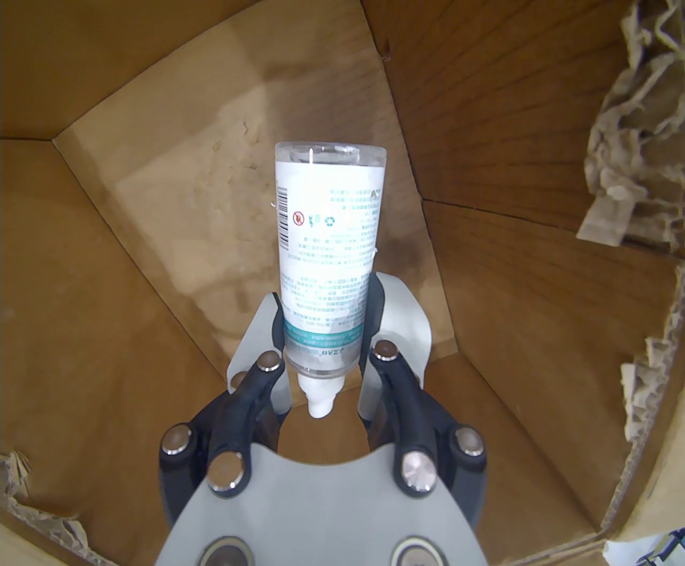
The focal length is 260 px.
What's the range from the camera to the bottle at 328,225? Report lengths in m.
Around 0.090 metres.
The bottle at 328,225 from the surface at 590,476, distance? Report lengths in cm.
Around 15.3 centimetres.
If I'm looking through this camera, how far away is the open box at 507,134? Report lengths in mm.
Around 81 millimetres.
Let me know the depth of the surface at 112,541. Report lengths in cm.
Around 11.7 centimetres.
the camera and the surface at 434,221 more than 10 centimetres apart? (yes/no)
Yes.
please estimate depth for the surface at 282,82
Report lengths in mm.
Around 157 millimetres.
